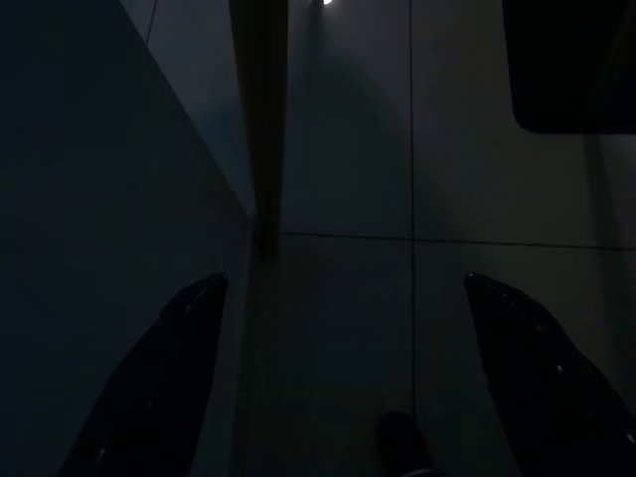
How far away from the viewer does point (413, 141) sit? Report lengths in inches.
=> 30.6
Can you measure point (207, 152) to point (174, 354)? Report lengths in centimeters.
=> 40.4
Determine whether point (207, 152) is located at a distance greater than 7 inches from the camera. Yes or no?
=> yes
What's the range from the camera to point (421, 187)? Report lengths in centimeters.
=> 74.8
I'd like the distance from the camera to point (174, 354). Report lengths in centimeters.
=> 7.9
